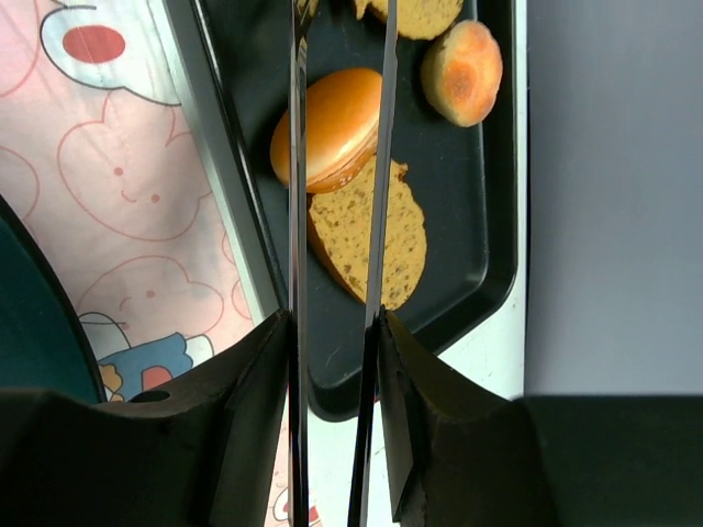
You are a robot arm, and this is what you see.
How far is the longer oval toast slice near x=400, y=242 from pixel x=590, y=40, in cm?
Around 24.1 cm

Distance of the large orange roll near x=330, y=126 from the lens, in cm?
Around 21.3 cm

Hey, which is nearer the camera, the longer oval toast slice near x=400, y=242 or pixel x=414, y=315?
The longer oval toast slice near x=400, y=242

